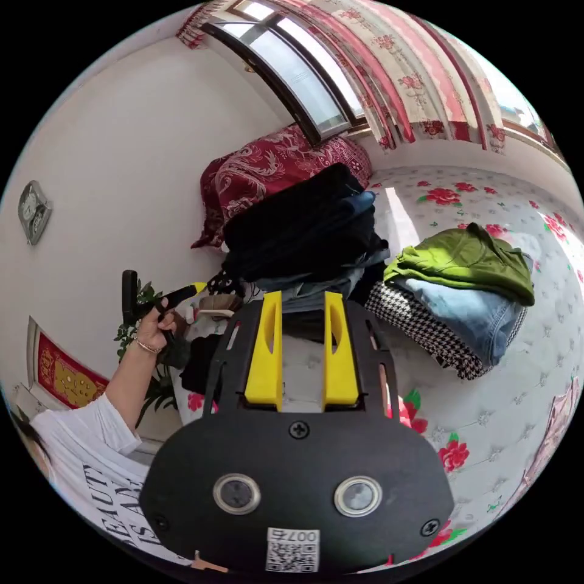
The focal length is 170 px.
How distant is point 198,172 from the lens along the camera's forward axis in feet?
2.533

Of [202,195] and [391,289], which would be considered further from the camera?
[202,195]

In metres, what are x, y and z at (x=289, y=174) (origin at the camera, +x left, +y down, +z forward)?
(0.020, -0.630, 0.743)

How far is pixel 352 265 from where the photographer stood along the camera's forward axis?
326mm

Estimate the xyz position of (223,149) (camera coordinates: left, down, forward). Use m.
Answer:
(0.438, -0.926, 0.780)

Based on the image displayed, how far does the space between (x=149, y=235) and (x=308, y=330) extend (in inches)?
40.36

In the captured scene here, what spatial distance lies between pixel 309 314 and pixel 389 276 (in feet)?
0.752

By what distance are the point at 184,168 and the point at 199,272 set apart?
26.04 inches

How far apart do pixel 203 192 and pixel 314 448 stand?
117.6cm

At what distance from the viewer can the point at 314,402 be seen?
401 millimetres

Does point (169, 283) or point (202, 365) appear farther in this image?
point (169, 283)

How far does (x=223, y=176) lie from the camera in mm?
623

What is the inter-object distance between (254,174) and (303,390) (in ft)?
2.894

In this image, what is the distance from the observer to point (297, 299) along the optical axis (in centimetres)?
44.5

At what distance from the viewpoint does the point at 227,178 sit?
0.624 m

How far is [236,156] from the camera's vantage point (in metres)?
0.634

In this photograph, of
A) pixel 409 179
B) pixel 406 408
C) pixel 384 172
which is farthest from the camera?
pixel 384 172

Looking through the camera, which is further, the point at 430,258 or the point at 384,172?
the point at 384,172

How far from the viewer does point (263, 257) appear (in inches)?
14.08

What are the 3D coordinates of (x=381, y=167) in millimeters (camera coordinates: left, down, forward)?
(-690, -1007, 991)

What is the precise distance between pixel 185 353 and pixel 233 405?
0.860 metres

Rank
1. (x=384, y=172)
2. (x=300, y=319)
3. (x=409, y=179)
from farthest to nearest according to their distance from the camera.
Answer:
1. (x=384, y=172)
2. (x=409, y=179)
3. (x=300, y=319)

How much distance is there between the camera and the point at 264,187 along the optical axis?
26.36 inches
